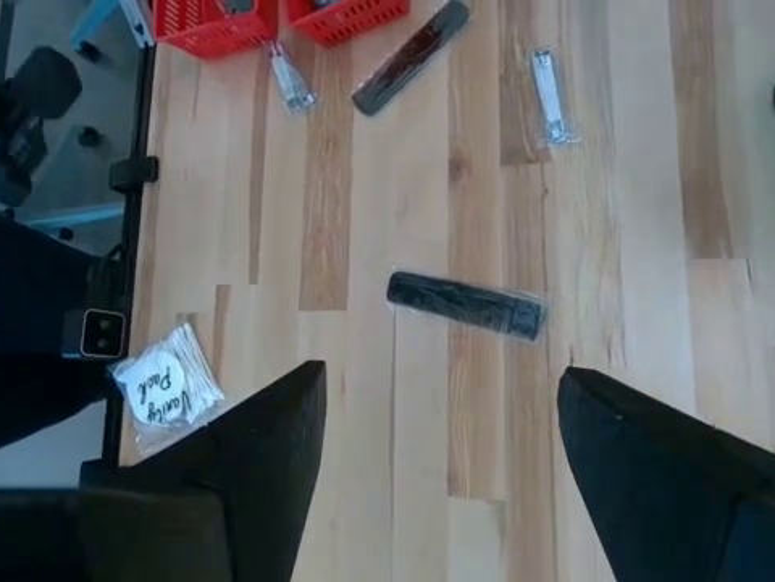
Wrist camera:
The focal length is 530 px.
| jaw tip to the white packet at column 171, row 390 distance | 0.409 meters |
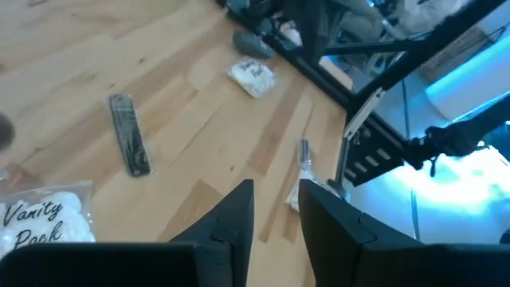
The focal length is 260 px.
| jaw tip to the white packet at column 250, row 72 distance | 0.450 meters |
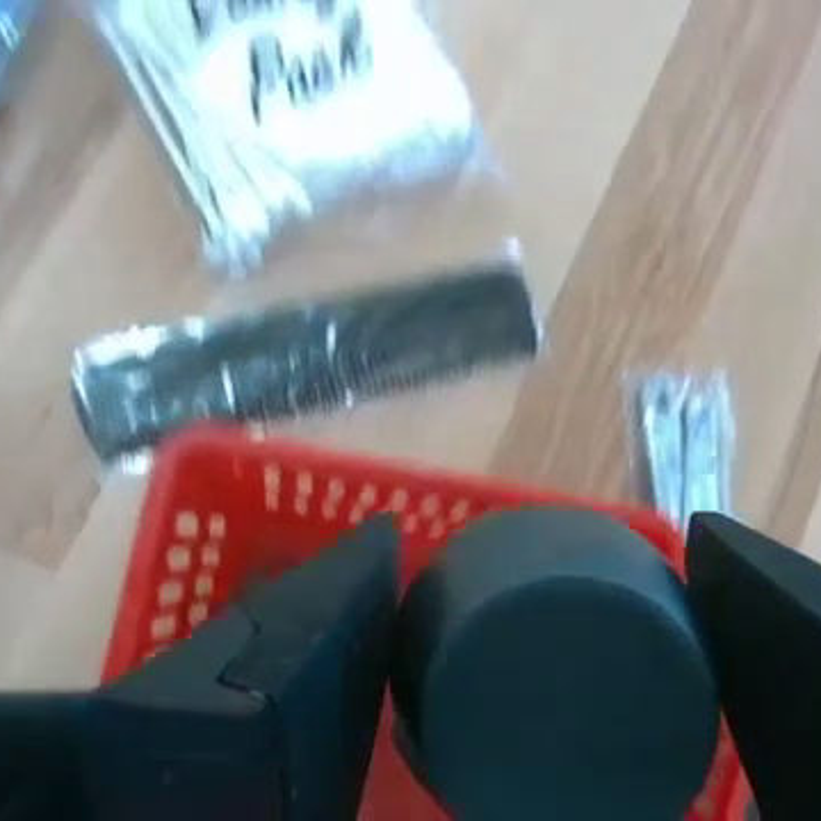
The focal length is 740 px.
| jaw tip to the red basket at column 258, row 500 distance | 0.075 meters |
